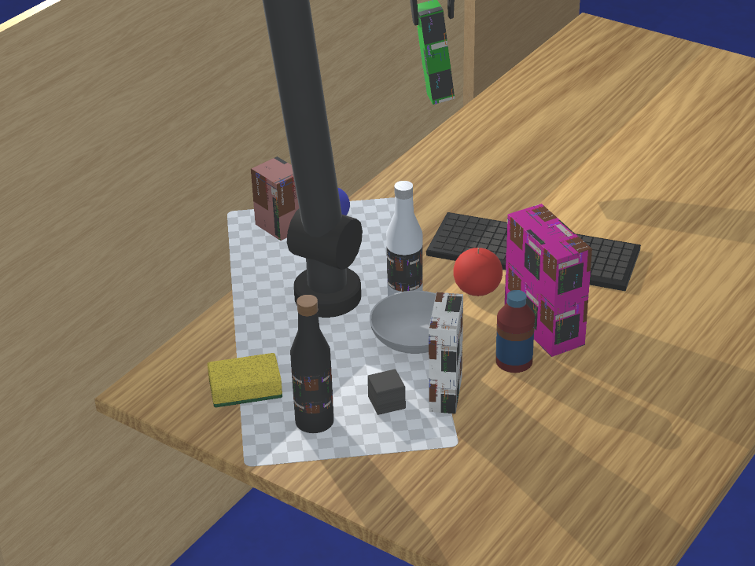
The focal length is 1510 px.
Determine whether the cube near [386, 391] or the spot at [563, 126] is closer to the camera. the cube near [386, 391]
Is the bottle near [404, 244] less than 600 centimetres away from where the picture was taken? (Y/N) Y
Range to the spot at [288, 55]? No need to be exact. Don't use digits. two hundred twenty-two centimetres
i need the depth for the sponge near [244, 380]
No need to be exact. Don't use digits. two hundred thirty-five centimetres
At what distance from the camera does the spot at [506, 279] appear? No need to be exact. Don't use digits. two hundred fifty-one centimetres
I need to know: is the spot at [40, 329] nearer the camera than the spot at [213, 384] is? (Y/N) N
